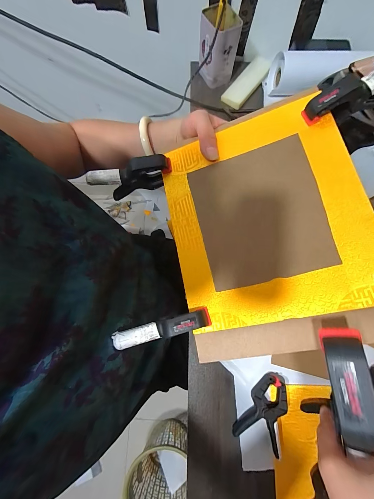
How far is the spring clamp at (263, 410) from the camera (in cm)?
34.6
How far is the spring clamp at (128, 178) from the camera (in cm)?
30.3
